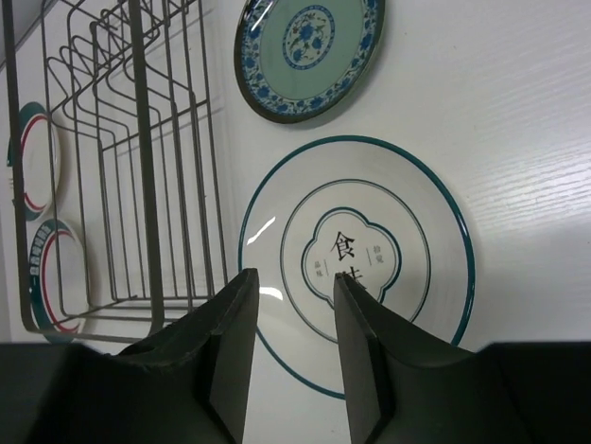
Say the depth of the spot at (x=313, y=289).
316 millimeters.
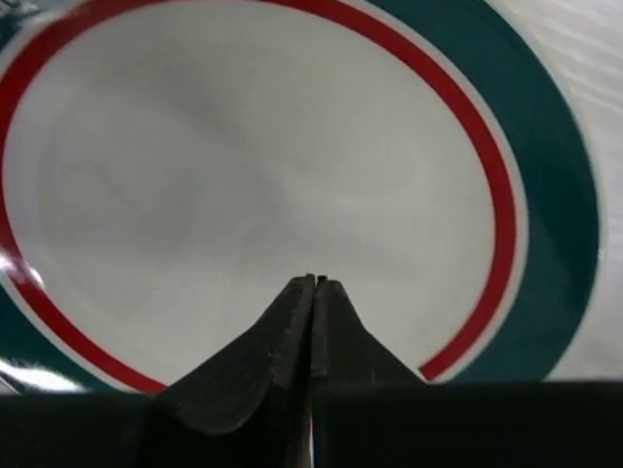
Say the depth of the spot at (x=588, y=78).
149 millimeters.
